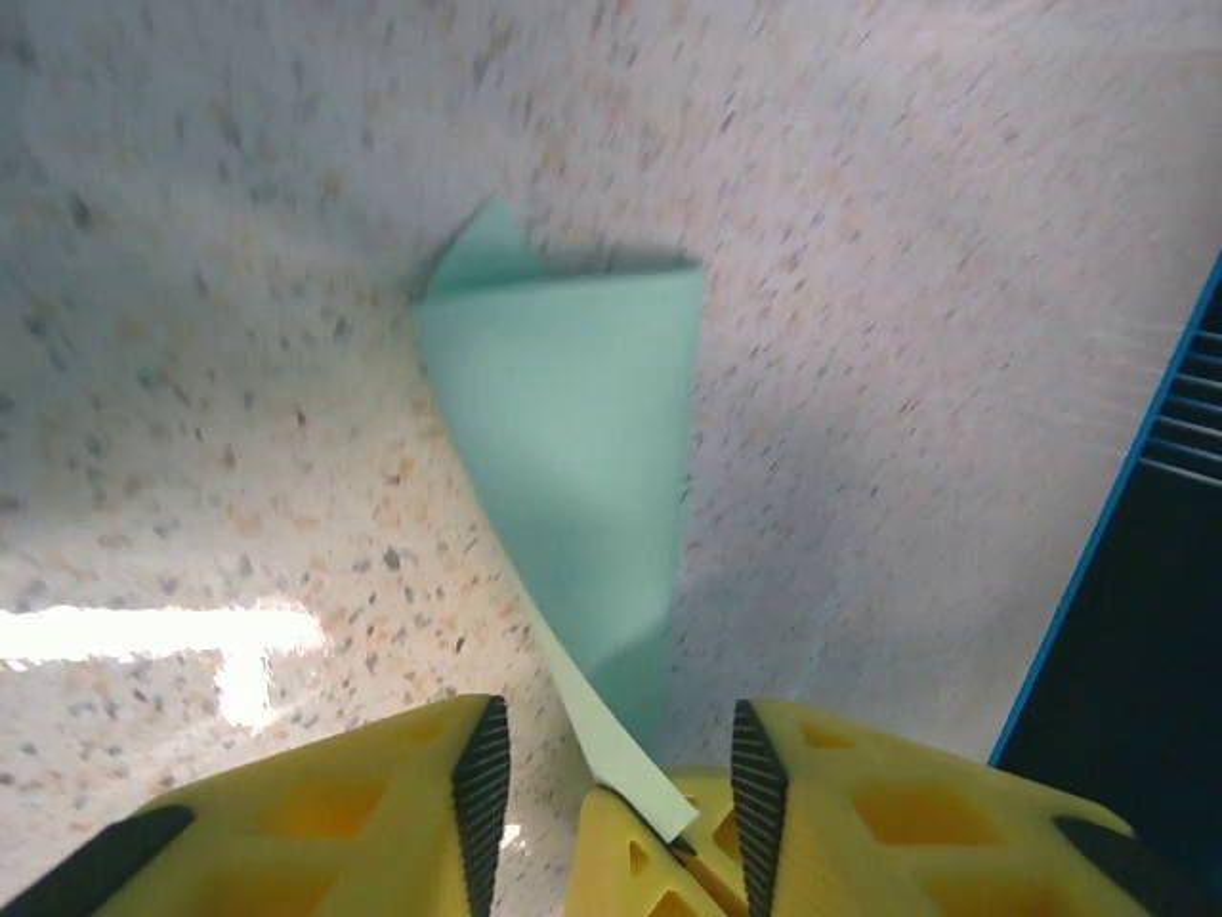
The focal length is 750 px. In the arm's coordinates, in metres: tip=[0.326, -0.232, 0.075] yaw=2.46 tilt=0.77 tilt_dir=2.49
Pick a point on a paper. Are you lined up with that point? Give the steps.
Paper: pixel (562, 377)
Going straight down, the gripper lands at: (377, 534)
Gap right in the picture ≈ 0.041 m
Gap up in the picture ≈ 0.021 m
Picture right, in the arm's axes = (cos(yaw), sin(yaw)) = (cos(2.46), sin(2.46)) = (-0.777, 0.630)
Picture up, in the arm's axes = (-sin(yaw), cos(yaw)) = (-0.630, -0.777)
Move = gap right × picture right + gap up × picture up = 0.041 × (-0.777, 0.630) + 0.021 × (-0.630, -0.777) = (-0.045, 0.010) m
New position = tip + move = (0.326, -0.232) + (-0.045, 0.010) = (0.281, -0.222) m
Distance to move = √((-0.045)² + 0.010²) = 0.046 m
Lined up (within 0.02 m)? 0.046 ≥ 0.02, so no
